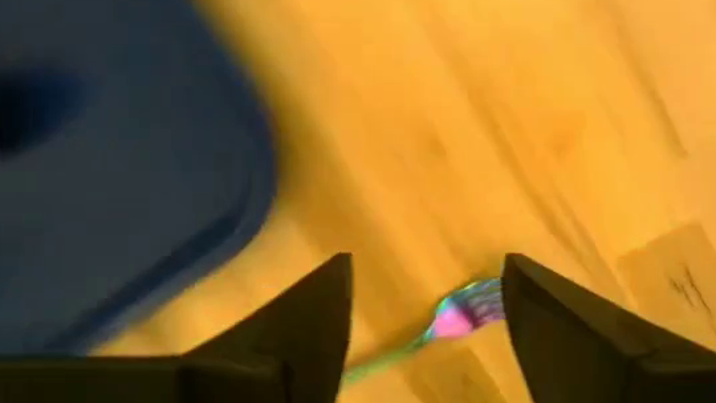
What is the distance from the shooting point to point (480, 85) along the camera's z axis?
0.664 feet

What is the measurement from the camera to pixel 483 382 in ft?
0.79

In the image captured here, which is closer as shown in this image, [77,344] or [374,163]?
[374,163]

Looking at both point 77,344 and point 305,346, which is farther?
point 77,344

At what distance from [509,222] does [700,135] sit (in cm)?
9.7

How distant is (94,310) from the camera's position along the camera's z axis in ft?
0.87

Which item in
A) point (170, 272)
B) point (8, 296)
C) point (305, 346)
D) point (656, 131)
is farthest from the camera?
point (8, 296)

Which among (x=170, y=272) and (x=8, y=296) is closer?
(x=170, y=272)

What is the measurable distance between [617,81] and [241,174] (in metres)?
0.19

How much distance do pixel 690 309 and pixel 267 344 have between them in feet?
0.79

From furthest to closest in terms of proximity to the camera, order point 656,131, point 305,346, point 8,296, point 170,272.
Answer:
point 8,296
point 170,272
point 656,131
point 305,346

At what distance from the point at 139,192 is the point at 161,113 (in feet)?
0.15

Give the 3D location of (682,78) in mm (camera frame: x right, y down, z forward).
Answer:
(149, -57, 187)

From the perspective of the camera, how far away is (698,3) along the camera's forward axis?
178mm

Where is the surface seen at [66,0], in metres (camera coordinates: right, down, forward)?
(-0.144, -0.100, 0.222)

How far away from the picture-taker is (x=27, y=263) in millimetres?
266

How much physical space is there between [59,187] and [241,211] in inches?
4.35

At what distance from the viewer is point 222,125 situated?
0.23 m

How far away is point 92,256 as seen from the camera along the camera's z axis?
258 millimetres

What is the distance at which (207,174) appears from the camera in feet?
0.77

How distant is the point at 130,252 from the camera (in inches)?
9.98

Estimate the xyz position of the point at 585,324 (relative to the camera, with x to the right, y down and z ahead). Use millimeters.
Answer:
(37, 20, 67)
